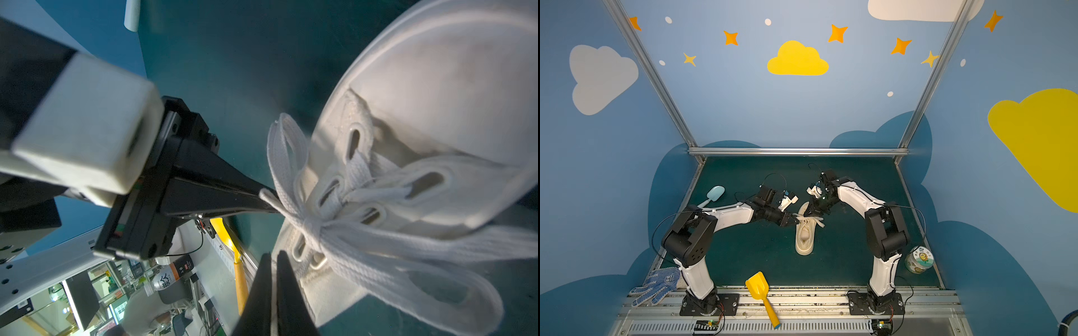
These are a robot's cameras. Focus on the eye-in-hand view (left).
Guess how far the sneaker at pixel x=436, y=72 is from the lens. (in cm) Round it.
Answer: The camera is 7 centimeters from the sneaker at pixel x=436, y=72.
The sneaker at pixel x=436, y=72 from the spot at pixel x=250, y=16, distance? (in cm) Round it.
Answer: Roughly 18 centimeters.
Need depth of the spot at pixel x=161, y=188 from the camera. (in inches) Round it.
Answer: Somewhere near 5 inches.
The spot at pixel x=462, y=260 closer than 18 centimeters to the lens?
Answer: yes
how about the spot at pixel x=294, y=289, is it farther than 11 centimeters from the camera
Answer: no
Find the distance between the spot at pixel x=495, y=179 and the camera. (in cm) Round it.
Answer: Somewhere near 7 centimeters.
